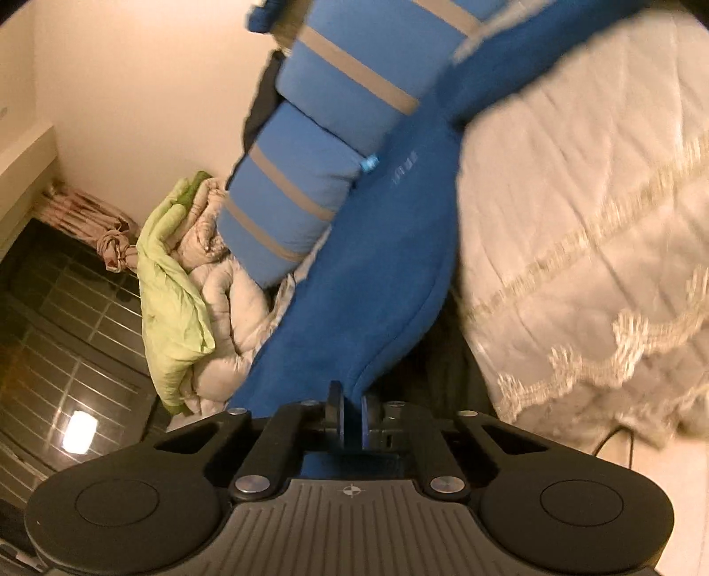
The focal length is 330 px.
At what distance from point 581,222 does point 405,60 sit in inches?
21.24

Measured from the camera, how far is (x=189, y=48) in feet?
2.65

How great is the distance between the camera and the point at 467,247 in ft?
0.81

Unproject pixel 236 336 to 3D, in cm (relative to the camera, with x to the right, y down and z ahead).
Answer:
(-36.8, 8.0, 102.4)

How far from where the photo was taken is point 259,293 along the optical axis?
1078 millimetres

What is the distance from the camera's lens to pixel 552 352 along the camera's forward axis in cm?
18.8

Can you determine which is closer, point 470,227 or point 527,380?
point 527,380

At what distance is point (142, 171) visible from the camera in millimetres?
1341

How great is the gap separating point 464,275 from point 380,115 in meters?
0.53

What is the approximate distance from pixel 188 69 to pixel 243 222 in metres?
0.68

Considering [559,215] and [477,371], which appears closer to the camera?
[559,215]

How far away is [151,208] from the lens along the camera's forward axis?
1556 millimetres

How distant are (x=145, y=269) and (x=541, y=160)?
3.674 feet

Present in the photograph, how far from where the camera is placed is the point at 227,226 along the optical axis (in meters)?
1.03

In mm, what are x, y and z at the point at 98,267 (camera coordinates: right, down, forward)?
(-1776, -305, 1835)

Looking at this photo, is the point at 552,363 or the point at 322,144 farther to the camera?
the point at 322,144

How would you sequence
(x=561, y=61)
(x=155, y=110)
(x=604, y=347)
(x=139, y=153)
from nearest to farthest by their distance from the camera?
1. (x=604, y=347)
2. (x=561, y=61)
3. (x=155, y=110)
4. (x=139, y=153)

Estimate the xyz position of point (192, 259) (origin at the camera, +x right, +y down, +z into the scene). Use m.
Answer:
(-0.573, -0.185, 1.101)

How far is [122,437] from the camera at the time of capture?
1.53m

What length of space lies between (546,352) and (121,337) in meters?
2.26

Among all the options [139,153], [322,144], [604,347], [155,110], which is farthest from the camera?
[139,153]

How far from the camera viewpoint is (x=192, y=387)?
109.3 centimetres

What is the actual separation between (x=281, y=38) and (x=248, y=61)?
30.6 cm
